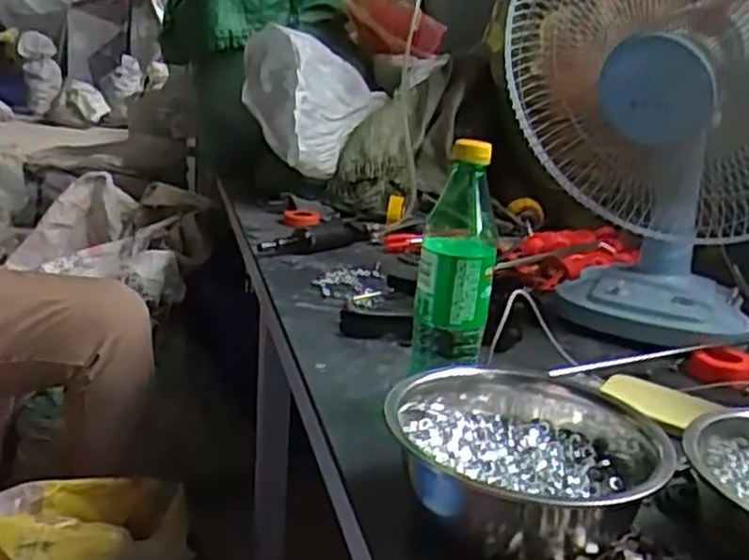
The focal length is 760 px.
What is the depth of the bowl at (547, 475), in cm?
51.8
